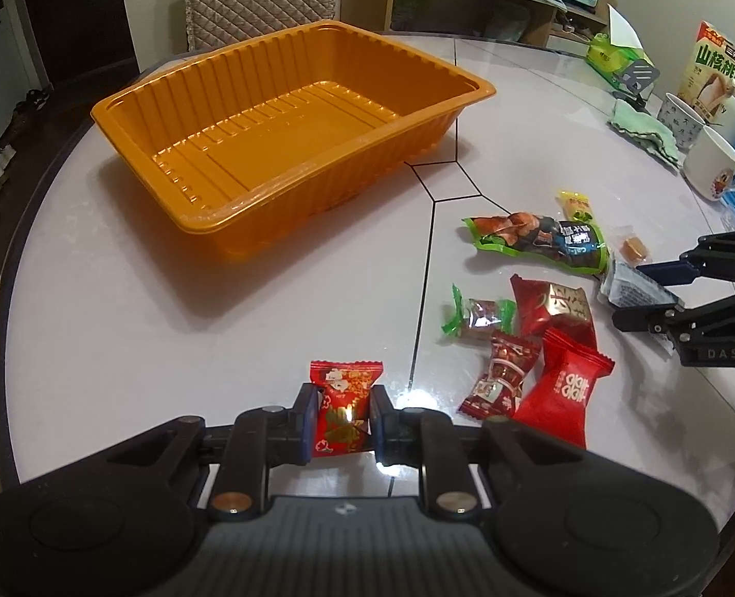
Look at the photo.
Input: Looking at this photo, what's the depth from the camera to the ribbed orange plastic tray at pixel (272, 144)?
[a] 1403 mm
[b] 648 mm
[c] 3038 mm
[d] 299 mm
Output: [d]
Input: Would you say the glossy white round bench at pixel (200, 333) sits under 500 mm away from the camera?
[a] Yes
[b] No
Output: [a]
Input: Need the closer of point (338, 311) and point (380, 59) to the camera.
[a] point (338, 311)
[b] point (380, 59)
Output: [a]
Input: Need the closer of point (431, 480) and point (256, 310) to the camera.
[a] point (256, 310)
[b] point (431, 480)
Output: [b]
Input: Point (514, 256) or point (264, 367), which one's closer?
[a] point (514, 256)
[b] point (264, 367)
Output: [b]
